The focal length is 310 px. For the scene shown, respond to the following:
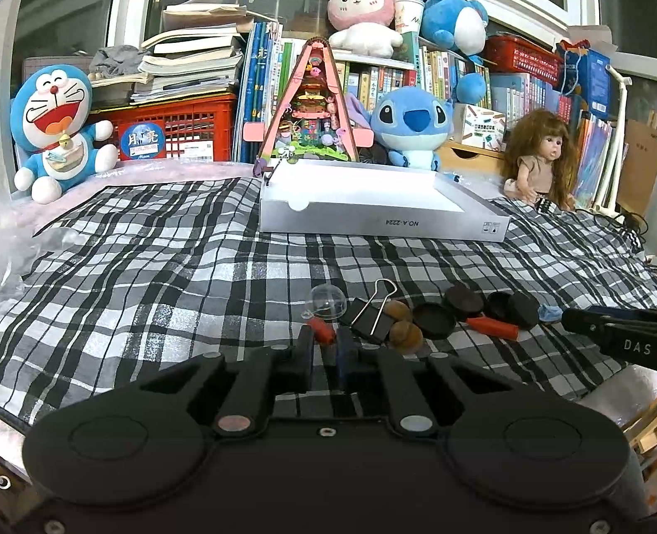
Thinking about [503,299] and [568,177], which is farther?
[568,177]

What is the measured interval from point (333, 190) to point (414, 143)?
0.19m

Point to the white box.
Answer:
(371, 212)

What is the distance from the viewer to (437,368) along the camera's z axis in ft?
0.28

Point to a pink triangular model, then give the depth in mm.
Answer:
(310,108), 466 mm

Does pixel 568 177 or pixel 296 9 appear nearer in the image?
pixel 568 177

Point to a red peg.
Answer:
(322, 330)

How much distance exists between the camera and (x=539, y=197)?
0.57m

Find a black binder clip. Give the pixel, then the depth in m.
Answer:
(371, 319), 0.201 m

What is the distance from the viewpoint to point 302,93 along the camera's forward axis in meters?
0.47

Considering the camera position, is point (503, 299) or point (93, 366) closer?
point (93, 366)

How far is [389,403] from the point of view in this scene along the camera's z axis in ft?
0.22

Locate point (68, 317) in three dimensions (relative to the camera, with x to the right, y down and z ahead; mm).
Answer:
(-188, 38, 164)

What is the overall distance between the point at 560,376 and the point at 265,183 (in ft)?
1.25

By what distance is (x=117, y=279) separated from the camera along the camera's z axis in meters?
0.20

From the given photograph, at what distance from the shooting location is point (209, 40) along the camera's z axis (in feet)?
1.37

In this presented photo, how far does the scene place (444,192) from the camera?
0.50 metres

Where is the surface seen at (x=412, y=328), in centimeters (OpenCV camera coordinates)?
(5.3, 3.9, 18.9)

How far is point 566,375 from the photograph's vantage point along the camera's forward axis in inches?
6.58

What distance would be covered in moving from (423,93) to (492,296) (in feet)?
1.35

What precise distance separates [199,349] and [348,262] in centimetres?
15.2

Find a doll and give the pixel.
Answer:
[541,162]

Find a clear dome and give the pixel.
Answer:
(327, 302)
